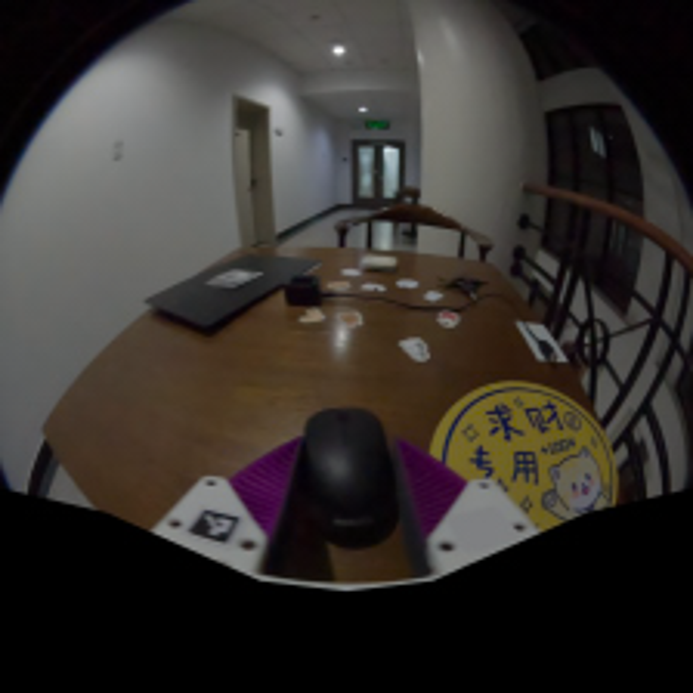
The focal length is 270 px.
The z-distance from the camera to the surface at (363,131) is 197.4 inches.
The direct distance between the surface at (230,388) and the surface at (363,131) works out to 279.3 inches.
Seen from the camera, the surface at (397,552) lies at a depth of 5.2 inches.
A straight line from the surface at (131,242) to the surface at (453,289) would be 79.9 inches long.
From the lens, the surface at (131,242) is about 52.6 inches away.
